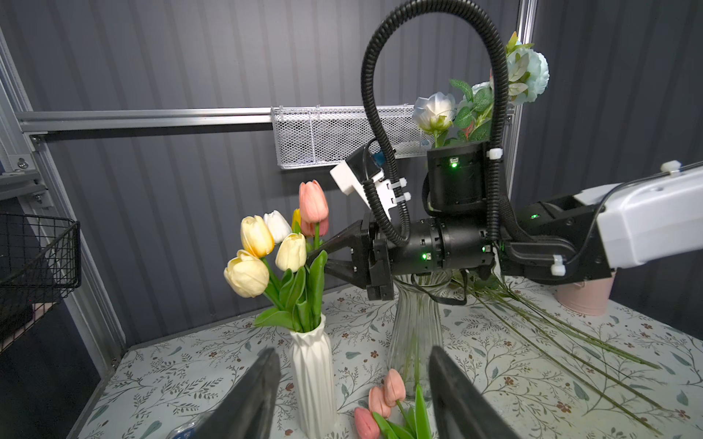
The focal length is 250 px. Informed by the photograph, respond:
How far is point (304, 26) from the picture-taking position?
0.531m

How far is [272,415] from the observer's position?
0.292ft

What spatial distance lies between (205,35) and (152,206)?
0.341m

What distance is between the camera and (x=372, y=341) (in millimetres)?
542

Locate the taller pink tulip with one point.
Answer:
(313, 202)

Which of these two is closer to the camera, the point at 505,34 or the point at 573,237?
the point at 573,237

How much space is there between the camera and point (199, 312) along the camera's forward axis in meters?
0.617

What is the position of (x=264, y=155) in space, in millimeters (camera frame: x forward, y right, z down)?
(575, -203, -140)

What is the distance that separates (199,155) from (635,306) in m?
1.103

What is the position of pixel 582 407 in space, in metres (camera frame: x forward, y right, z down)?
(0.391, 0.368, 0.281)

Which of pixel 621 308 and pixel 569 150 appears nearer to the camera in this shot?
pixel 621 308

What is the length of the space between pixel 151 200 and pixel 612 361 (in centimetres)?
95.7

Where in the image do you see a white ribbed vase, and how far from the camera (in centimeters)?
(313, 372), 33.8 centimeters

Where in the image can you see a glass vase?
[416, 322]

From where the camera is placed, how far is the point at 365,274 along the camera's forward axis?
10.44 inches

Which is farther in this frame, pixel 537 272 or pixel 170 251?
pixel 170 251

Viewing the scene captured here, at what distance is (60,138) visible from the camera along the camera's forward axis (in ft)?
1.464

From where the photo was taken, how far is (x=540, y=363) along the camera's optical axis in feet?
1.535

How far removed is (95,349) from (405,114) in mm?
837

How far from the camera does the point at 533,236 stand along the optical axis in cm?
22.0
